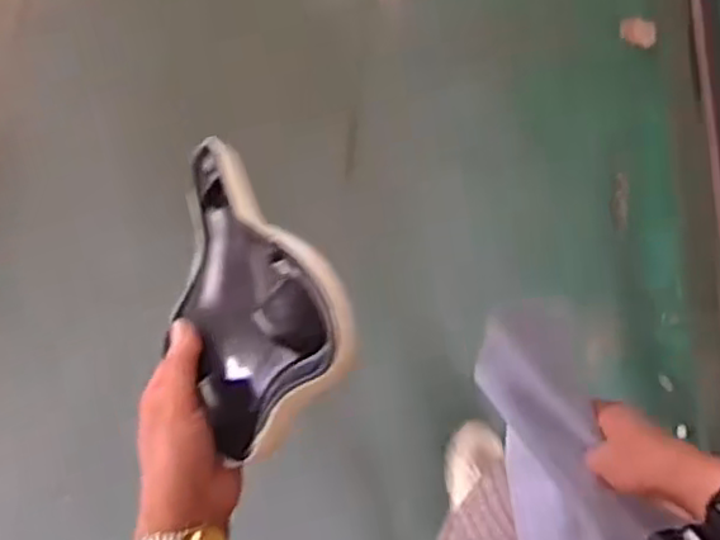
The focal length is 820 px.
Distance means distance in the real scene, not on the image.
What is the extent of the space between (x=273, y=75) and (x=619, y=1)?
773 millimetres

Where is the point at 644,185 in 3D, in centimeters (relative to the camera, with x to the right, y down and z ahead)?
(55.2, -16.3, 158.2)

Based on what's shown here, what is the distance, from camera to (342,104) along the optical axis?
1.902 metres

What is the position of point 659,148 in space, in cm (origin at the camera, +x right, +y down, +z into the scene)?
(56.6, -22.9, 153.9)

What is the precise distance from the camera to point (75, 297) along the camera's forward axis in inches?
63.13

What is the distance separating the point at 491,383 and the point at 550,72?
1249 millimetres

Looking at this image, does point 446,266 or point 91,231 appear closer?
point 91,231

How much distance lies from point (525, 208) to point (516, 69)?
0.316 m

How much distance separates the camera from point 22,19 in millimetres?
1762

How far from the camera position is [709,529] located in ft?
1.737

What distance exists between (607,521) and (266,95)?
1464mm

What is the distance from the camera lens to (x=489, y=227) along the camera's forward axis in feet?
5.826

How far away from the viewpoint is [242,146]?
1906mm

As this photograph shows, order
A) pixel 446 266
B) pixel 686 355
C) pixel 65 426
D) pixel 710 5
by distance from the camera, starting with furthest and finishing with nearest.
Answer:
pixel 446 266 → pixel 65 426 → pixel 686 355 → pixel 710 5

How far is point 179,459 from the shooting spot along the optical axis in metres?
0.496

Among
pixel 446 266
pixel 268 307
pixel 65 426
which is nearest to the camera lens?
pixel 268 307

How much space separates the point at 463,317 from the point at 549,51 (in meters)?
0.615

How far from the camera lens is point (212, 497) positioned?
506 millimetres

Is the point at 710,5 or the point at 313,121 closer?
the point at 710,5

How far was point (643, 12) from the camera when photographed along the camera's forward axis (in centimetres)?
162.4

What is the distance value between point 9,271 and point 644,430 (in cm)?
130.0

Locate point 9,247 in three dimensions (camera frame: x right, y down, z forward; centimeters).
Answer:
(-66.3, -4.2, 155.7)

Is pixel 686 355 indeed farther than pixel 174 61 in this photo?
No
